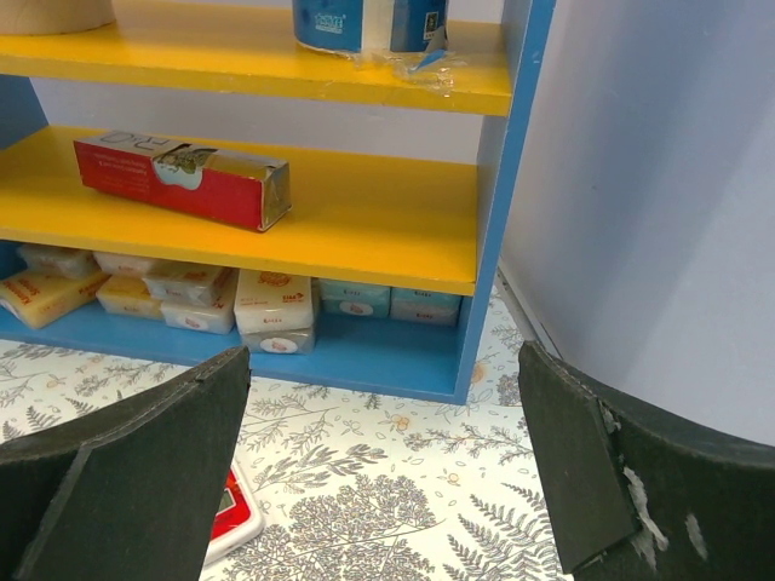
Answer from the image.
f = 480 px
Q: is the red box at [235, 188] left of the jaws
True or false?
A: true
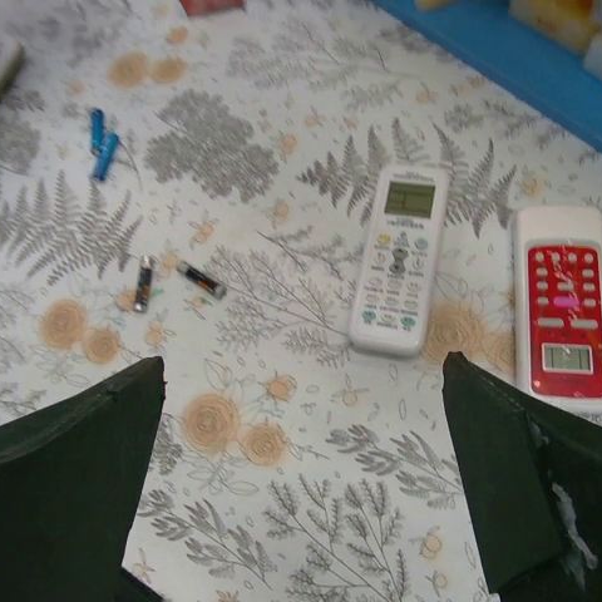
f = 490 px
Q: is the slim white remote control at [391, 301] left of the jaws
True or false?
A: false
